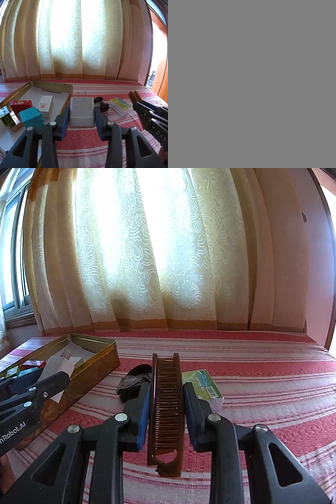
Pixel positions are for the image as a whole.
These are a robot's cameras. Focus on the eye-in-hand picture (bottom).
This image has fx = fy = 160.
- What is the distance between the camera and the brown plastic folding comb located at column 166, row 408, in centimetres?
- 9.1 centimetres.
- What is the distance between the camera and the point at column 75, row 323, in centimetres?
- 51.1 centimetres.
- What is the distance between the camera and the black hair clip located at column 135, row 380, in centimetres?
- 22.4 centimetres.
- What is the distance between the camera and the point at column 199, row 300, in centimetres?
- 44.2 centimetres.
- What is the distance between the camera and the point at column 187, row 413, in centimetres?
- 8.5 centimetres.
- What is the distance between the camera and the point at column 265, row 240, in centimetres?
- 32.4 centimetres.
